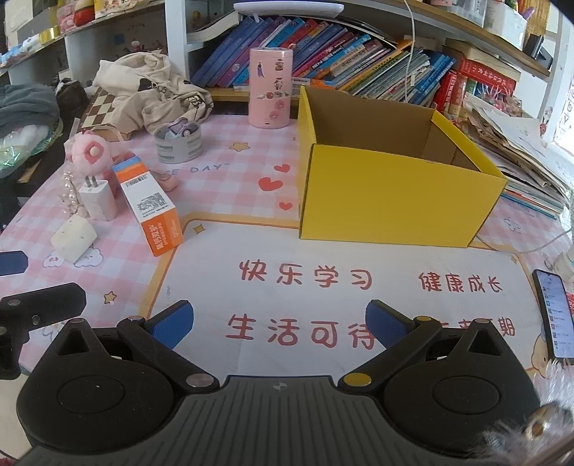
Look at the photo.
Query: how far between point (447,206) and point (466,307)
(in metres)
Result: 0.118 m
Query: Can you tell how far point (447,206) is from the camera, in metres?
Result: 0.254 m
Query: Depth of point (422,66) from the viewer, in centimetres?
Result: 48.1 cm
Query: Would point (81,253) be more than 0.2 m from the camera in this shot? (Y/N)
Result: Y
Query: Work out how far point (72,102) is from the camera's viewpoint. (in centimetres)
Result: 43.3 cm
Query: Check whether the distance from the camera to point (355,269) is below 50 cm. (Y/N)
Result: Y
